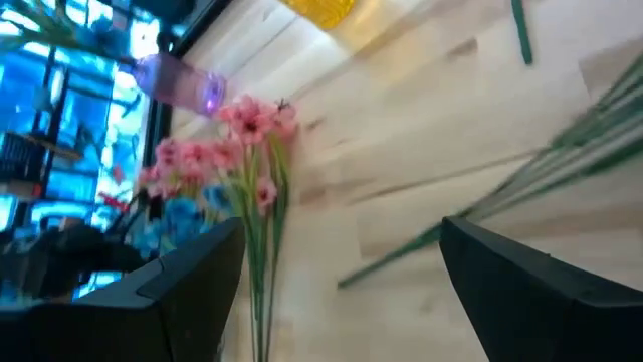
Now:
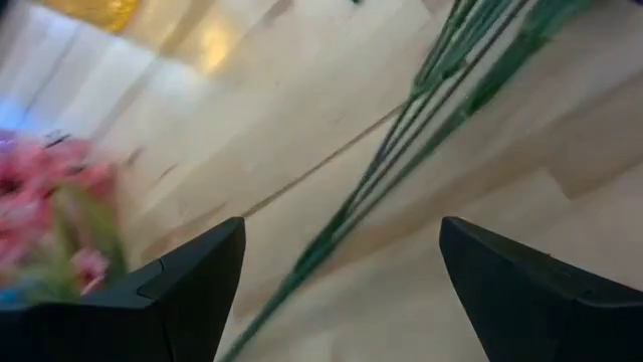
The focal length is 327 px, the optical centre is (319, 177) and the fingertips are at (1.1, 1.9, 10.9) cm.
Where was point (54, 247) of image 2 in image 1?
[252, 169]
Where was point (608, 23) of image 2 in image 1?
out of view
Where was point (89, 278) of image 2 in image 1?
[265, 197]
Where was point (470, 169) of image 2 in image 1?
[573, 213]
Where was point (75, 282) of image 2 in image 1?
[257, 196]
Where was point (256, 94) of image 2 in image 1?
[426, 107]
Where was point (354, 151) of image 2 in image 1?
[489, 171]
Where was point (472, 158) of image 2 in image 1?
[579, 205]
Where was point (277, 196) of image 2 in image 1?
[417, 185]
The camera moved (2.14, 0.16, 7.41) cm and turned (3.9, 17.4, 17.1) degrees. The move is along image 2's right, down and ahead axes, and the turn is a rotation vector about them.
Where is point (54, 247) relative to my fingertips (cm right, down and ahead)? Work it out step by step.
Same point in image 1: (252, 169)
Lens distortion: small
Without the rotation = (252, 169) rotated by (-3.9, -17.4, -17.1) degrees = (143, 230)
Disparity in x = 143 - 54 = 89 px
Pixels from centre = 143 - 319 = -176 px
Depth = (focal length * move right - pixels from centre * move ahead) / disparity = (327 * 2.14 - (-176) * 7.41) / 89 = (699.78 - (-1304.16)) / 89 = 2003.94 / 89 = 22.5 cm
Right of the camera ≈ -18.5 cm
Down from the camera ≈ 4.9 cm
Offset = (right, down, depth) - fingertips = (-18.5, 4.9, 22.5) - (1.1, 1.9, 10.9) = (-19.6, 3.0, 11.6) cm
If I closed now, would that point be between the fingertips? no
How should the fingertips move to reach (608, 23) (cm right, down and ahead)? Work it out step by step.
Same point in image 1: out of view, so can't triangulate
Depth ≈ 9.8 cm
Right of the camera = (x - centre x) * depth / focal length = (608 - 319) * 9.8 / 327 = 8.7 cm
Down from the camera = (y - centre y) * depth / focal length = (23 - 177) * 9.8 / 327 = -4.6 cm
Offset = (right, down, depth) - fingertips = (8.7, -4.6, 9.8) - (1.1, 1.9, 10.9) = (7.6, -6.5, -1.1) cm
If I closed now, would that point be between the fingertips? no
